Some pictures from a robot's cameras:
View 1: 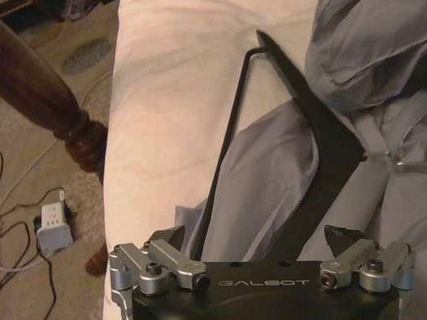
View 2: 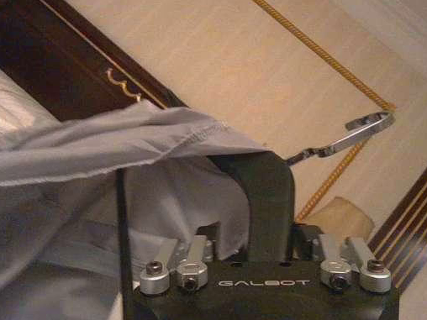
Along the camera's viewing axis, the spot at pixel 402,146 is 1850 millimeters out.
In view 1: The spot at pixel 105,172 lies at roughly 421 millimeters from the camera.
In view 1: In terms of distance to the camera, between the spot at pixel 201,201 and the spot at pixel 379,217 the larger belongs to the spot at pixel 201,201.
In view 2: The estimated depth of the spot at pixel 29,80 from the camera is 1893 millimeters.
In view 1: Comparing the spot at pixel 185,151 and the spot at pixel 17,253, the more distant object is the spot at pixel 17,253.
